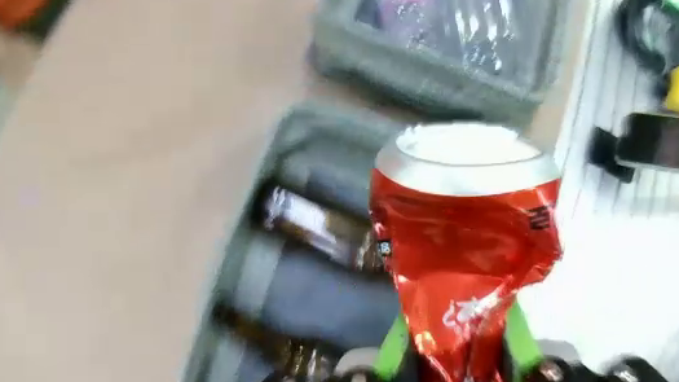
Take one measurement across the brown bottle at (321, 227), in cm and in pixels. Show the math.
Physical span ≈ 3.5 cm
Endpoints: (313, 248), (330, 210)
Apparent span = √((330 - 313)² + (248 - 210)²) = 42 px
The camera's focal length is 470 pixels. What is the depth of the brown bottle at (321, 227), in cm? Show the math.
Distance from the camera = focal length · physical span / apparent span = 470 · 3.5 / 42 = 39.2 cm
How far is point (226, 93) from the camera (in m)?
0.449
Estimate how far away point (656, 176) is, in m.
0.606
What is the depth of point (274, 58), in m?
0.459
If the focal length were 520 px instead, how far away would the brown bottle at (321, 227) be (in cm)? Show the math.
Distance from the camera = focal length · physical span / apparent span = 520 · 3.5 / 42 = 43.3 cm
